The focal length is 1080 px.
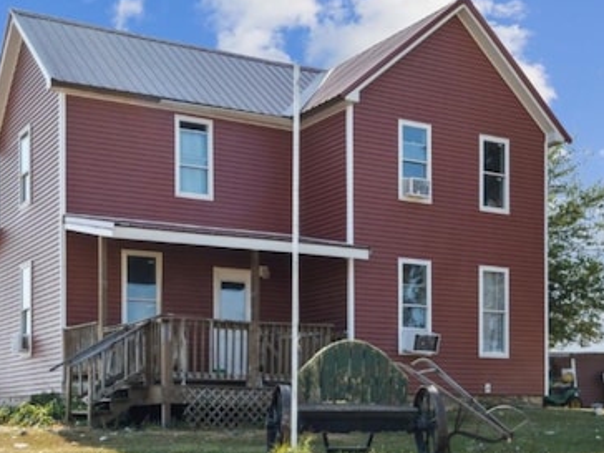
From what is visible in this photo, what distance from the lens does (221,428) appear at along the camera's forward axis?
652 inches

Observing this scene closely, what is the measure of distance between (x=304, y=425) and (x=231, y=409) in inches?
224

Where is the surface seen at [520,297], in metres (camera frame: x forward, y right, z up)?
(22.93, 4.60, -1.50)

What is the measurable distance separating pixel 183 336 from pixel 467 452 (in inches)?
209

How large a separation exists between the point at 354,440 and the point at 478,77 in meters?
10.9

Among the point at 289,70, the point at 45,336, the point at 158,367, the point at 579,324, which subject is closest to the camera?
the point at 158,367

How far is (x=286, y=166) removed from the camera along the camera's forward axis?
22.1 m

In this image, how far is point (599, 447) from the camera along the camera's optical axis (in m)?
14.3

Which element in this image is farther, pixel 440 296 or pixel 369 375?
pixel 440 296

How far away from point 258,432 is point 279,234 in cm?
503

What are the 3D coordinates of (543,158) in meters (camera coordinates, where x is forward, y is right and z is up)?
(23.59, 5.25, 1.48)

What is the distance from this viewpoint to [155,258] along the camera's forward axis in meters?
19.9

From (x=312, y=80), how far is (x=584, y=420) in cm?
998

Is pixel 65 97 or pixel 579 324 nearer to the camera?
pixel 65 97

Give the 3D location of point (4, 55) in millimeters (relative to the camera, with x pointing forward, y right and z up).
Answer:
(22657, -6319, 3625)

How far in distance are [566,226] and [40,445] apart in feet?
71.9

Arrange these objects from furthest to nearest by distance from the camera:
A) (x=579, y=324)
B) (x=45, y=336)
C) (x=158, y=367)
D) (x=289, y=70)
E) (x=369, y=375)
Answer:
(x=579, y=324) → (x=289, y=70) → (x=45, y=336) → (x=158, y=367) → (x=369, y=375)

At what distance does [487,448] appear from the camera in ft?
44.2

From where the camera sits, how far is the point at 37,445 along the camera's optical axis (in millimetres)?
13942

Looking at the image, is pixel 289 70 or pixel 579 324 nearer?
pixel 289 70

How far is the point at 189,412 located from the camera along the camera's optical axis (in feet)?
55.1

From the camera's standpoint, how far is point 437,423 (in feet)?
39.8

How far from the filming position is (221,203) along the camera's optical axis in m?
21.0
